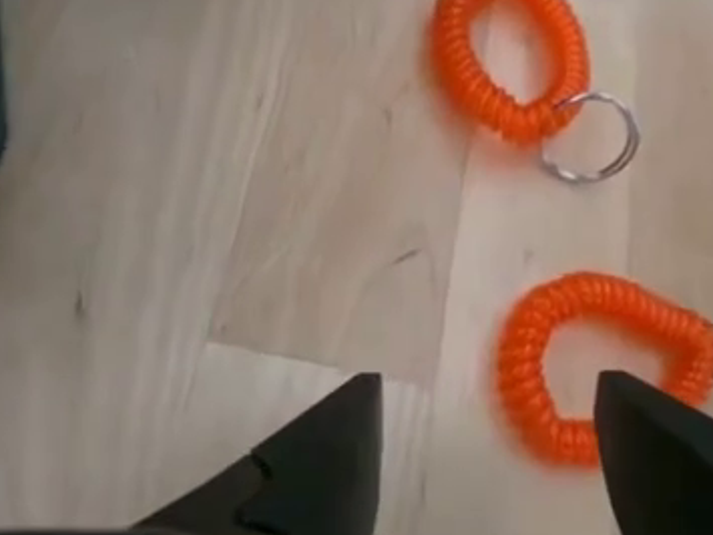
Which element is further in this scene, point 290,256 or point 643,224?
point 643,224

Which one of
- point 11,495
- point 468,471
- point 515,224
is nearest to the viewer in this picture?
point 11,495

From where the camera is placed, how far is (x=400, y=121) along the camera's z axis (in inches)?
6.27

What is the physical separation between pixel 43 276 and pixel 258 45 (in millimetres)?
70

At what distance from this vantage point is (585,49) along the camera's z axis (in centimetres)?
16.8

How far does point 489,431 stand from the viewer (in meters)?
0.139

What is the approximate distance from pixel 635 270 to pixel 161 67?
12.5 centimetres

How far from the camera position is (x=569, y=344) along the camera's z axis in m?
0.151

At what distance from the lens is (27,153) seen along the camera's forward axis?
0.440 feet

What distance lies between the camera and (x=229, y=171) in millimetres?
144

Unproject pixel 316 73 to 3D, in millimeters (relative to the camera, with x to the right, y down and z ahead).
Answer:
(-9, -46, 157)

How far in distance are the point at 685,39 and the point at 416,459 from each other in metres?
0.159

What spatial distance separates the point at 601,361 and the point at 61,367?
116 millimetres

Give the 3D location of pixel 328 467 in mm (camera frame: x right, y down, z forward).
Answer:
(-3, 22, 71)

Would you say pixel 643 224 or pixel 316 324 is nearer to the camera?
pixel 316 324

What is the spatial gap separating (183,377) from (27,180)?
0.049m

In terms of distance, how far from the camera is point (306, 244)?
143mm

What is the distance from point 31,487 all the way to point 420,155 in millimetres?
105

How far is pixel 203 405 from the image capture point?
0.415 feet

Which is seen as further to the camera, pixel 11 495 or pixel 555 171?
pixel 555 171

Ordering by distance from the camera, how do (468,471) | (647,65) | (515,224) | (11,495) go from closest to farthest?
(11,495), (468,471), (515,224), (647,65)

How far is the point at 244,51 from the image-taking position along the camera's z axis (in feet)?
0.507

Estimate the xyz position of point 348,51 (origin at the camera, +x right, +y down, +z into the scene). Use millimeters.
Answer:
(-1, -53, 162)
